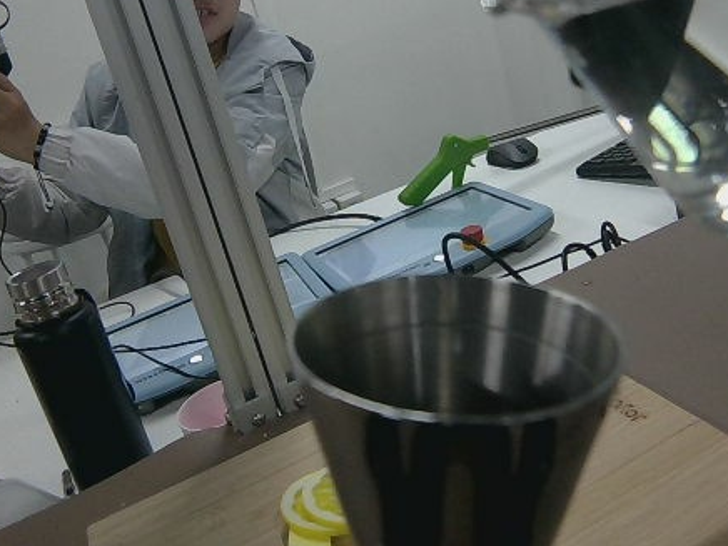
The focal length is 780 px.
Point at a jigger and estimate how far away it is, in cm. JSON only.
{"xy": [485, 465], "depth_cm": 13.3}
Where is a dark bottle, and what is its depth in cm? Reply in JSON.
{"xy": [62, 341], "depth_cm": 64.8}
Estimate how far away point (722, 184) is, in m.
0.126
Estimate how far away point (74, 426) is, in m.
0.664
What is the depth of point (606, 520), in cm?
37.8
